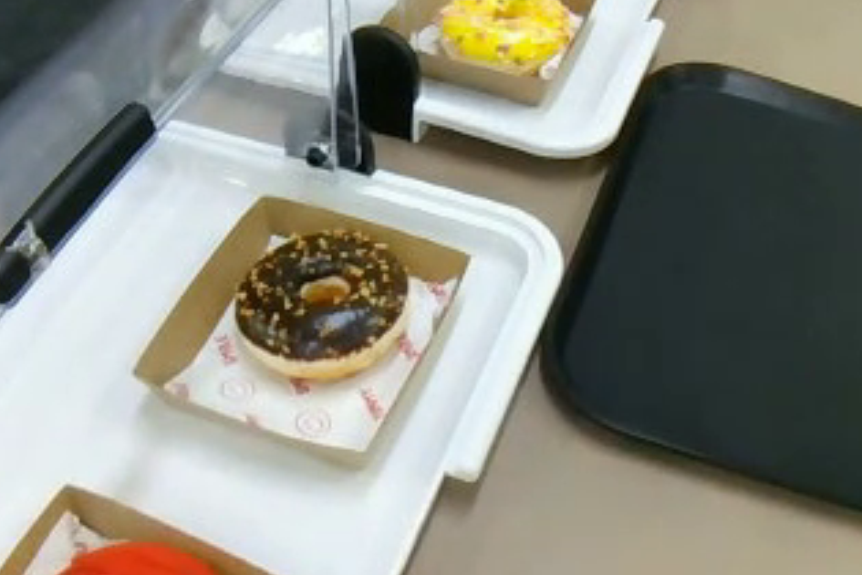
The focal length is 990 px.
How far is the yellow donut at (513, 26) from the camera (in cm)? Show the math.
Actual span ≈ 9.7 cm
Opposite edges: (440, 8), (570, 40)
Span in pixels = sqrt((570 - 440)^2 + (40 - 8)^2) = 134 px
Distance from the camera = focal length * actual span / span in pixels = 990 * 9.7 / 134 = 71.7 cm
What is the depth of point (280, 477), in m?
0.48
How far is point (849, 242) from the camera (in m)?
0.61
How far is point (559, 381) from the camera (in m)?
0.52
